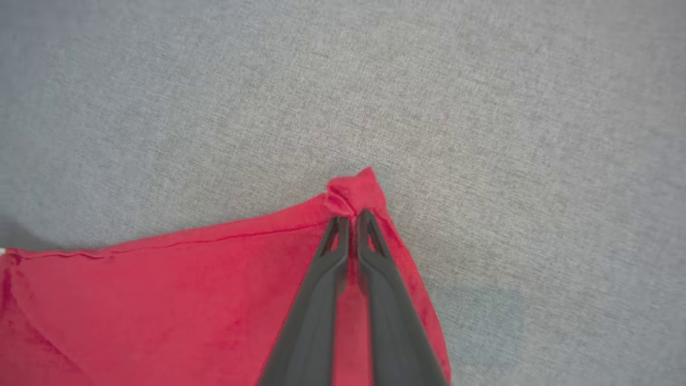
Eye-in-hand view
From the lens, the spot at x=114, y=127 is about 17 cm away.
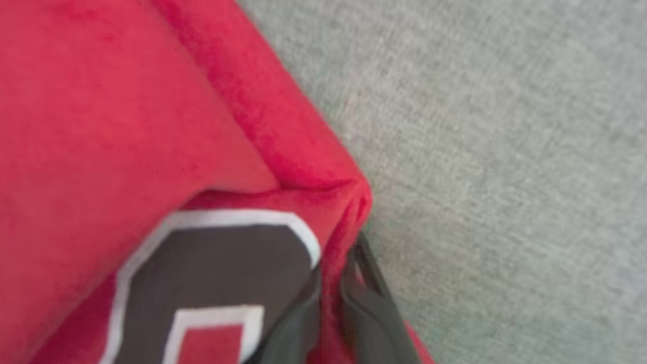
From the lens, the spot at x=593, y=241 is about 10 cm away.
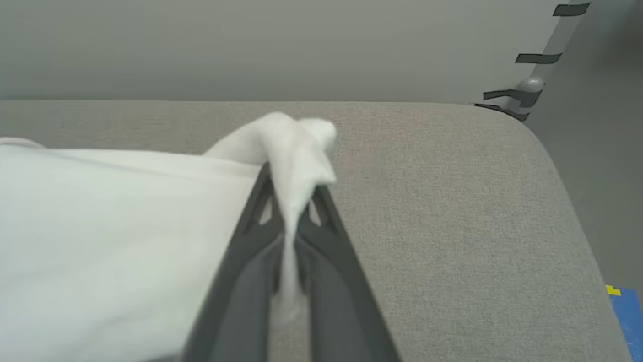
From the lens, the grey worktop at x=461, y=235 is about 43 cm away.
